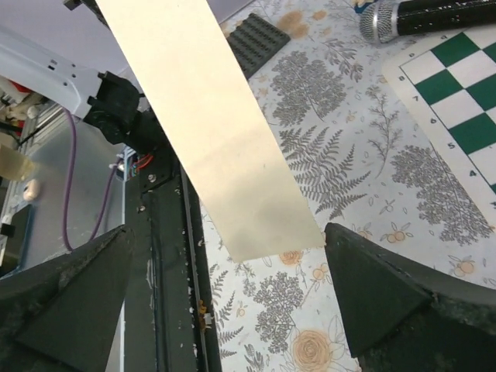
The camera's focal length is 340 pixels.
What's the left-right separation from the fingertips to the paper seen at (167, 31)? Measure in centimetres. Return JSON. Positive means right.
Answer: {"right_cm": -3.4}
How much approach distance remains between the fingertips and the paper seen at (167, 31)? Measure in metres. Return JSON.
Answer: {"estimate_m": 0.098}
